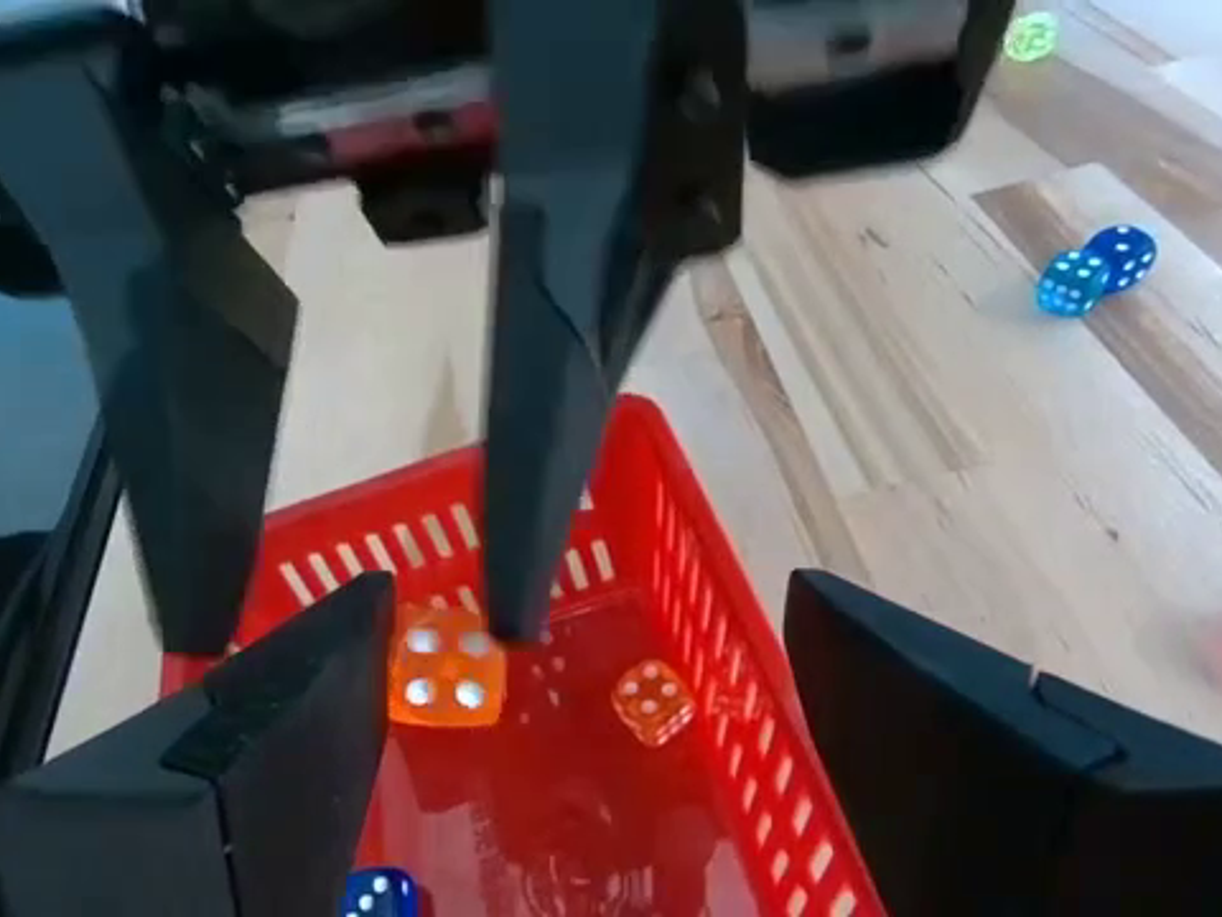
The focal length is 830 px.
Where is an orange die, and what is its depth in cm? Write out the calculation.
Position in the image: (653, 701)
Endpoints: (628, 670), (677, 732)
Size in pixels = √((677 - 628)² + (732 - 670)²) = 79 px
True size ≈ 1.7 cm
Distance = focal length × true size / size in pixels = 830 × 1.7 / 79 = 17.9 cm
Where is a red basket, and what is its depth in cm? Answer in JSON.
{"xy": [535, 816], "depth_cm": 18.4}
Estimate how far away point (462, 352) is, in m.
0.30
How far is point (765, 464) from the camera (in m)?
0.24
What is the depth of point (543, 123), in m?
0.10
